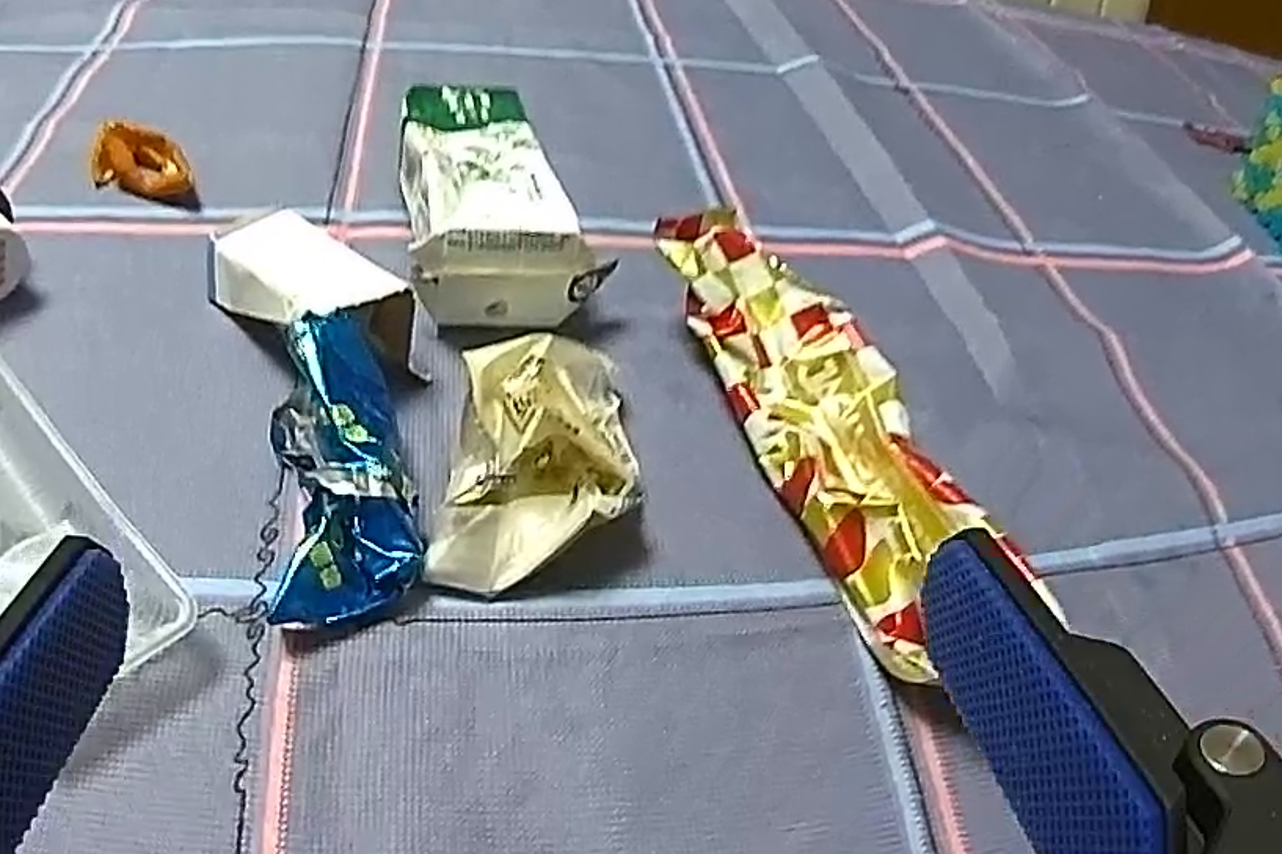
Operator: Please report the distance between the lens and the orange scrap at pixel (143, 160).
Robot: 38.9 centimeters
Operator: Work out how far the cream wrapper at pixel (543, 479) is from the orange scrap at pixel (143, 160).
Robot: 24.1 centimeters
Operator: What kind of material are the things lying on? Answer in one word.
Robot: Fabric
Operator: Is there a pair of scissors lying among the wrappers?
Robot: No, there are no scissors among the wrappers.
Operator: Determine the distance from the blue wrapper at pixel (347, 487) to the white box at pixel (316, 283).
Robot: 7.3 centimeters
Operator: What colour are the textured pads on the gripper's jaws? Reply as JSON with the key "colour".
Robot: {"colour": "blue"}
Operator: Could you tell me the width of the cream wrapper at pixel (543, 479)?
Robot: 5.4 centimeters
